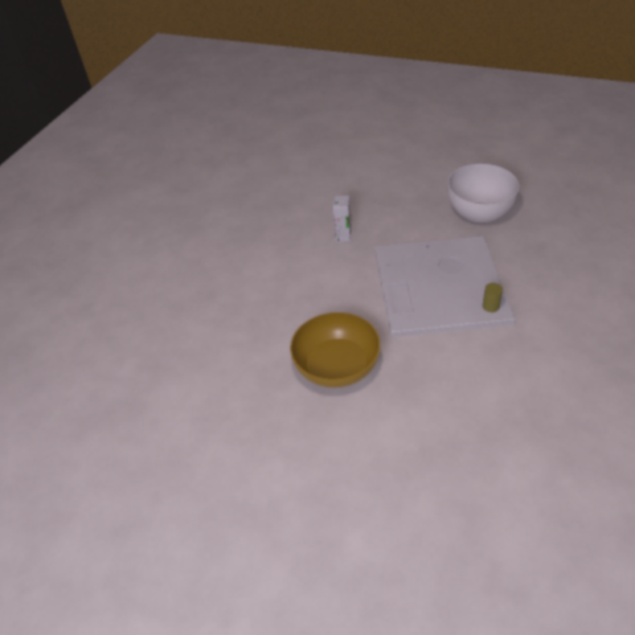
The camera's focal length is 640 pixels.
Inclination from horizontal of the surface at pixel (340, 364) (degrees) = 0
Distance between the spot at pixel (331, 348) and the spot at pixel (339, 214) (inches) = 9
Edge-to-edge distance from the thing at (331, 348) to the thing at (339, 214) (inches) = 7
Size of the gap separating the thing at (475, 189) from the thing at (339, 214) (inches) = 6
